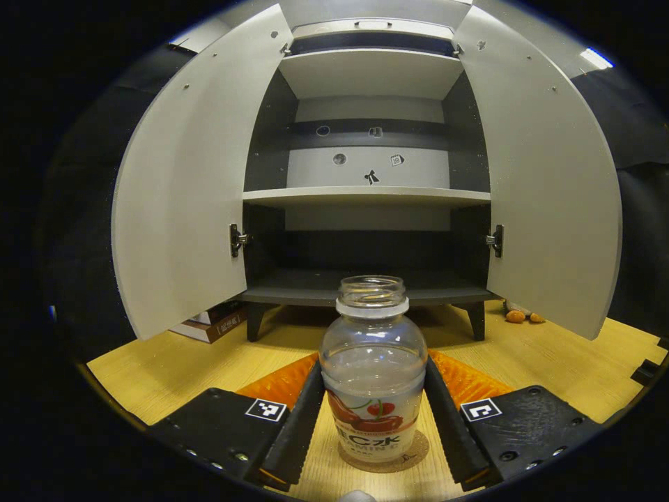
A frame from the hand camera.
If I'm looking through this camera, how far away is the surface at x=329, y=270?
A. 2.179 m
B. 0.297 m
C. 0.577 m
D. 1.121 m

C. 0.577 m

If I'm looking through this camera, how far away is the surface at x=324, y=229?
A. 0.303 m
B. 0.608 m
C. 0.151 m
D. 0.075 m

B. 0.608 m

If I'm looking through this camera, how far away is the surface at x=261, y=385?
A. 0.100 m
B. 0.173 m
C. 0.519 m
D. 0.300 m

A. 0.100 m

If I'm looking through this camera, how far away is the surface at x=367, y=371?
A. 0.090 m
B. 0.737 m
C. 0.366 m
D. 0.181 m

A. 0.090 m

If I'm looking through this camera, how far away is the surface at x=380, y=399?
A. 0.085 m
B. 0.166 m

A. 0.085 m

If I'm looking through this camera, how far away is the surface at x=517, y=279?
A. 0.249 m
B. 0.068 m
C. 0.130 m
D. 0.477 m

A. 0.249 m

